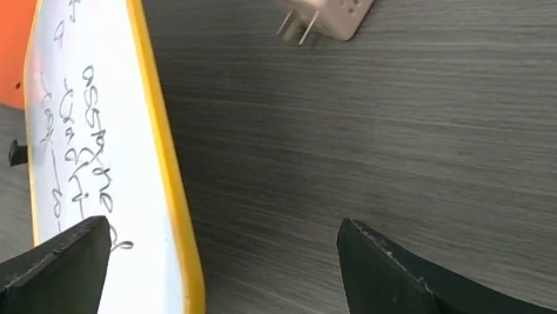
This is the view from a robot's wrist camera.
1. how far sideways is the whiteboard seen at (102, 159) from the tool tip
67 mm left.
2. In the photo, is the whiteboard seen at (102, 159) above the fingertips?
Yes.
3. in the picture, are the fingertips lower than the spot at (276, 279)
No.
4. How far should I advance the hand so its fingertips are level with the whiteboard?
About 82 mm.
